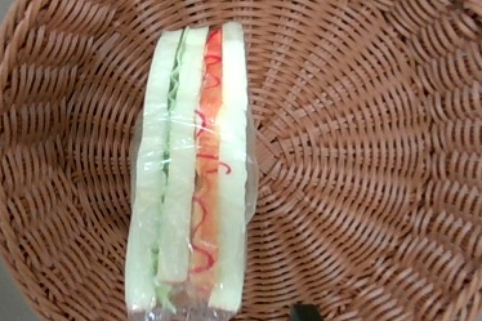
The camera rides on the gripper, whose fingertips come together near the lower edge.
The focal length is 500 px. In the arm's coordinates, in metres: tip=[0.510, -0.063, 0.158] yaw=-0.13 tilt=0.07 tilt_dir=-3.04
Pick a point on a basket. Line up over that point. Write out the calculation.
Basket: at (396, 96)
Going straight down, the gripper lands at: (159, 264)
Offset right in the picture ≈ 0.125 m
Offset up in the picture ≈ 0.060 m
Picture right, in the arm's axes = (cos(yaw), sin(yaw)) = (cos(-0.13), sin(-0.13)) = (0.992, -0.130)
Picture up, in the arm's axes = (-sin(yaw), cos(yaw)) = (0.130, 0.992)
Move = offset right · picture right + offset up · picture up = 0.125 · (0.992, -0.130) + 0.060 · (0.130, 0.992) = (0.132, 0.043) m
Target = tip + move = (0.510, -0.063) + (0.132, 0.043) = (0.642, -0.020) m
Distance to move = √(0.132² + 0.043²) = 0.139 m
Already lined up (within 0.02 m)? 0.139 ≥ 0.02, so no
